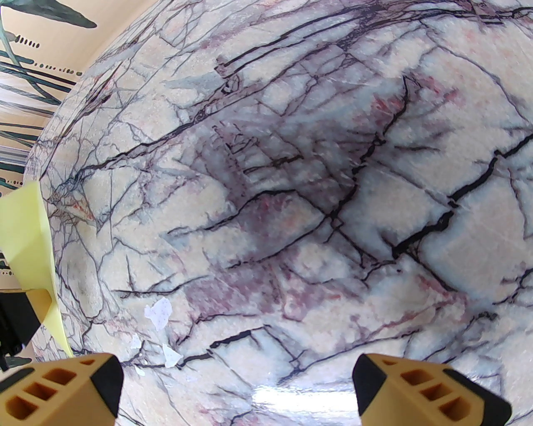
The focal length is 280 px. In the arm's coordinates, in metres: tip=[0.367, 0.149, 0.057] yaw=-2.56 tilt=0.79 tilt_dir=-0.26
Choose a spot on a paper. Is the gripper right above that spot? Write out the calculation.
Paper: pixel (25, 226)
Going straight down, the gripper lands at: (307, 315)
Gap right in the image ~ -0.255 m
Gap up in the image ~ 0.049 m
Image right, in the arm's axes = (cos(yaw), sin(yaw)) = (cos(-2.56), sin(-2.56)) = (-0.836, -0.549)
Image up, in the arm's axes = (-sin(yaw), cos(yaw)) = (0.549, -0.836)
Move = gap right * image right + gap up * image up = -0.255 * (-0.836, -0.549) + 0.049 * (0.549, -0.836) = (0.240, 0.099) m
Target = tip + move = (0.367, 0.149) + (0.240, 0.099) = (0.607, 0.248) m
Distance to move = sqrt(0.240**2 + 0.099**2) = 0.260 m
Lined up (within 0.02 m)? 0.260 >= 0.02, so no
